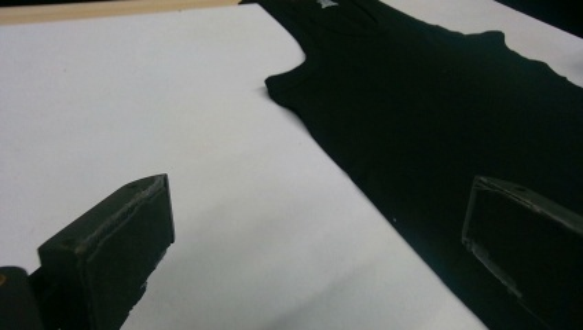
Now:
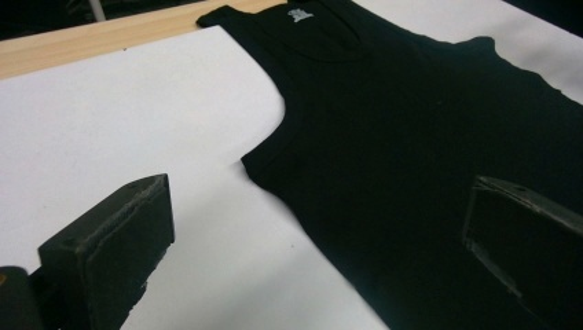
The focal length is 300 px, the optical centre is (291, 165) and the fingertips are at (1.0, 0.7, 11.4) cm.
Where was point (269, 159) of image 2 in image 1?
[289, 85]
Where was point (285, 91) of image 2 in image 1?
[307, 48]
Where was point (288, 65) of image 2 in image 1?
[312, 32]
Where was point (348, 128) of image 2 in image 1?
[359, 76]
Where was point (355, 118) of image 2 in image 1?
[366, 71]
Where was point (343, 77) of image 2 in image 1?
[358, 45]
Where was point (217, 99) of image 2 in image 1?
[251, 47]
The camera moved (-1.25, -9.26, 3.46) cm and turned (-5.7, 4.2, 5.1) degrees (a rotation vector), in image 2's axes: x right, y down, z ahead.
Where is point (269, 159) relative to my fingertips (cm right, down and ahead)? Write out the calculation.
In image 1: (289, 85)
Lens distortion: small
Without the rotation = (289, 85) rotated by (5.7, -4.2, -5.1) degrees = (258, 53)
Parallax in y = 53 - 159 = -106 px
Pixels from centre = 53 - 165 = -112 px
Depth = (focal length × move down - pixels from centre × move ahead) / parallax = (300 × (-9.26) - (-112) × 3.46) / (-106) = (-2778 - (-387.52)) / (-106) = -2390.48 / (-106) = 22.6 cm
Right of the camera = (x - centre x) × depth / focal length = (269 - 291) × 22.6 / 300 = -1.7 cm
Down from the camera = (y - centre y) × depth / focal length = (159 - 165) × 22.6 / 300 = -0.5 cm
Offset = (right, down, depth) - fingertips = (-1.7, -0.5, 22.6) - (1.0, 0.7, 11.4) = (-2.7, -1.2, 11.2) cm
Between the fingers? no
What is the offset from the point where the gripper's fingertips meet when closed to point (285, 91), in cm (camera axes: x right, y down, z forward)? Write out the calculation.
In image 1: (307, 48)
Lens distortion: small
Without the rotation = (307, 48) rotated by (5.7, -4.2, -5.1) degrees = (273, 12)
Parallax in y = 12 - 91 = -79 px
Pixels from centre = 12 - 165 = -153 px
Depth = (focal length × move down - pixels from centre × move ahead) / parallax = (300 × (-9.26) - (-153) × 3.46) / (-79) = (-2778 - (-529.38)) / (-79) = -2248.62 / (-79) = 28.5 cm
Right of the camera = (x - centre x) × depth / focal length = (285 - 291) × 28.5 / 300 = -0.6 cm
Down from the camera = (y - centre y) × depth / focal length = (91 - 165) × 28.5 / 300 = -7.0 cm
Offset = (right, down, depth) - fingertips = (-0.6, -7.0, 28.5) - (1.0, 0.7, 11.4) = (-1.6, -7.7, 17.1) cm
Between the fingers? no
